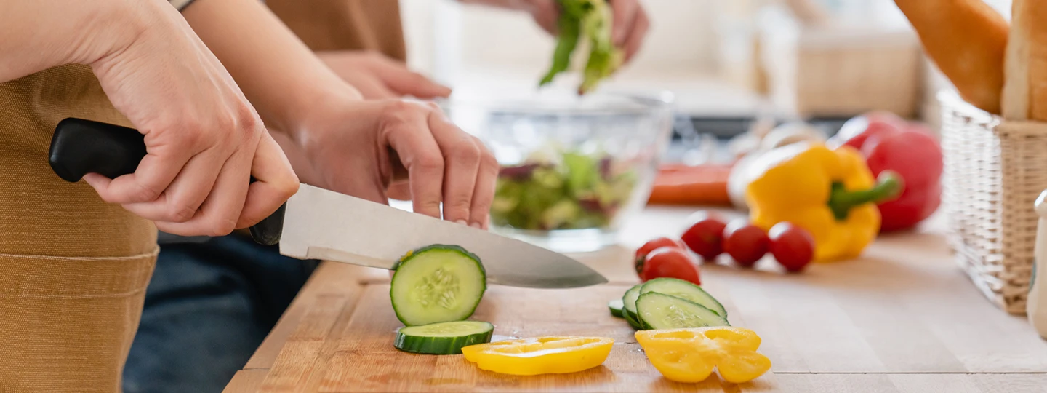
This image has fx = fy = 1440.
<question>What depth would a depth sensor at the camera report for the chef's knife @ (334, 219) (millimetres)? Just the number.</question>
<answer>827</answer>
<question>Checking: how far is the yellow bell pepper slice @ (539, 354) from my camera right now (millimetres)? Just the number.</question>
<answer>761</answer>
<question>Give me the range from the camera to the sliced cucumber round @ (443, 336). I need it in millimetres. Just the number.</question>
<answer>788</answer>
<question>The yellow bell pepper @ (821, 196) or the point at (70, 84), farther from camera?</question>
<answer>yellow bell pepper @ (821, 196)</answer>
